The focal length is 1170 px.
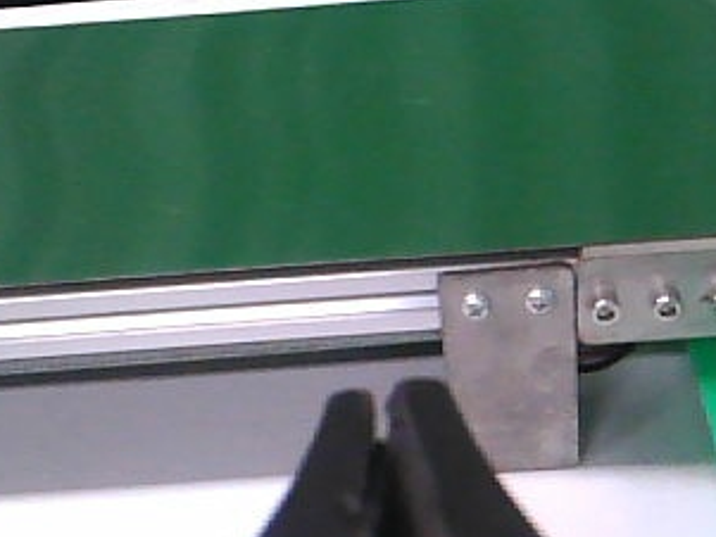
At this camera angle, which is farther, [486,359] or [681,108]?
[681,108]

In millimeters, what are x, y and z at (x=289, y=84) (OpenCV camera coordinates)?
(-22, -58, 364)

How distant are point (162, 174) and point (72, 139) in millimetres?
38

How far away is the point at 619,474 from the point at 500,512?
24.2cm

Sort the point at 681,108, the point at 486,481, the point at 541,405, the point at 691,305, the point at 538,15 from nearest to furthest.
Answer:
the point at 486,481 < the point at 691,305 < the point at 541,405 < the point at 681,108 < the point at 538,15

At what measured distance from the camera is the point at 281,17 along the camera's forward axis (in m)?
0.400

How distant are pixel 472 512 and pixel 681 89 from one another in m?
0.274

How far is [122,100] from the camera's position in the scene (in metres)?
0.364

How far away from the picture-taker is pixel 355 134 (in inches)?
13.25

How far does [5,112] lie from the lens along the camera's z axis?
0.366m

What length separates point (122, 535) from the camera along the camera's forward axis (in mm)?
322

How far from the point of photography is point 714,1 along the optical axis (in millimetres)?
380

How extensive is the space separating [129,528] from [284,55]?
153 millimetres

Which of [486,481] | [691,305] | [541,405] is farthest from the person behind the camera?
[541,405]

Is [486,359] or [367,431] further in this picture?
[486,359]

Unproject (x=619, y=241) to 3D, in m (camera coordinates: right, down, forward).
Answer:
(0.064, -0.007, 0.285)

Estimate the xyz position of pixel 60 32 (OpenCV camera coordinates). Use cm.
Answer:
(-10.4, -8.3, 40.8)

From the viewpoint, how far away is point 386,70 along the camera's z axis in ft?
1.198

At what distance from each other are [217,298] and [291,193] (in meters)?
0.039

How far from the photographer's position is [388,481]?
0.312 ft

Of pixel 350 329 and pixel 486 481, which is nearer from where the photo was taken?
pixel 486 481

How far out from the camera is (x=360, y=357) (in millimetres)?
359

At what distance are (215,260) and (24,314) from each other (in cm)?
4.9
